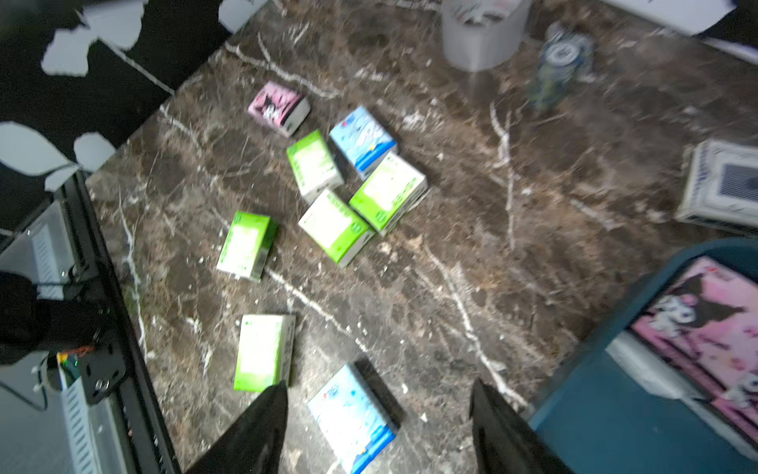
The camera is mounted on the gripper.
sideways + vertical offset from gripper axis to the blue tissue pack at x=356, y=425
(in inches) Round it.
Go 1 inch to the left and 6 inches down.
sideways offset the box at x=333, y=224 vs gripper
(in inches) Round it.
About 2 inches to the left.
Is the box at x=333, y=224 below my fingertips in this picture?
No.
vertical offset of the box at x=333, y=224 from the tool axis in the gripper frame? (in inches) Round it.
The up/down offset of the box at x=333, y=224 from the tool axis, in gripper coordinates, is 1 inch down.
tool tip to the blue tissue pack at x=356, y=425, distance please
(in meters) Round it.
I estimate 0.18 meters.
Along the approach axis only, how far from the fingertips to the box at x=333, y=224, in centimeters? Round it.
22 centimeters ahead.
